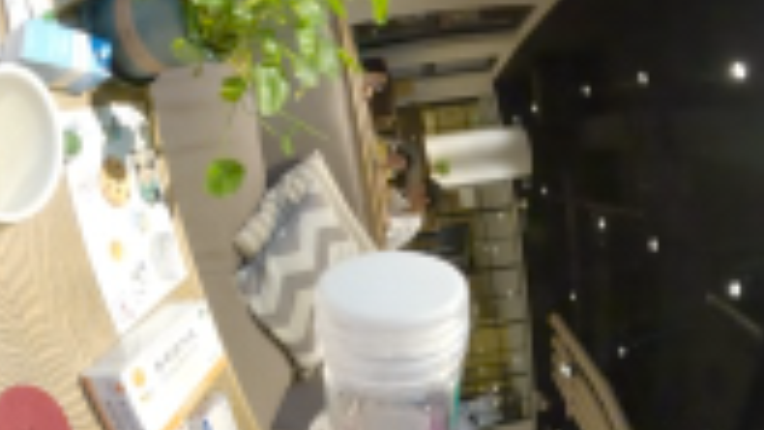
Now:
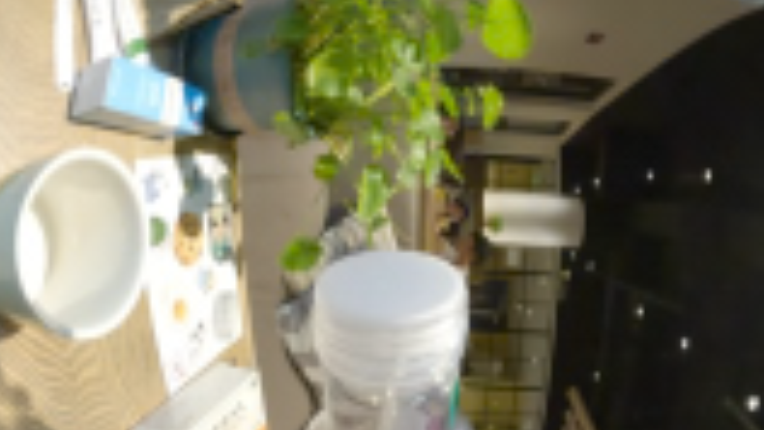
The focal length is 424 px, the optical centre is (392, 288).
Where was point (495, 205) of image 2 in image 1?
[438, 149]
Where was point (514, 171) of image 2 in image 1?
[452, 114]
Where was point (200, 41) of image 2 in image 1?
[102, 4]
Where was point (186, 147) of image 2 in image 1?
[101, 99]
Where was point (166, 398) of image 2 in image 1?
[117, 339]
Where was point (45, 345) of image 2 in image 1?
out of view
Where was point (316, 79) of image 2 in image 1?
out of view
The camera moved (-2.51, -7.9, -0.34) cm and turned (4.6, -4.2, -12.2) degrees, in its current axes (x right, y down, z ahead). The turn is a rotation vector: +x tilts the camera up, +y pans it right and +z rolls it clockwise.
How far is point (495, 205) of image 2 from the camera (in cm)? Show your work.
Match in image 1: (438, 149)
Lens distortion: small
Without the rotation = (438, 149) rotated by (-4.6, 4.2, 12.2) degrees = (493, 200)
Shift in y = 200 - 205 = -5 px, too small to triangulate
Estimated depth ~ 498.6 cm
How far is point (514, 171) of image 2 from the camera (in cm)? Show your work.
Match in image 1: (452, 114)
Lens distortion: too large to triangulate
Estimated depth ~ 591.6 cm
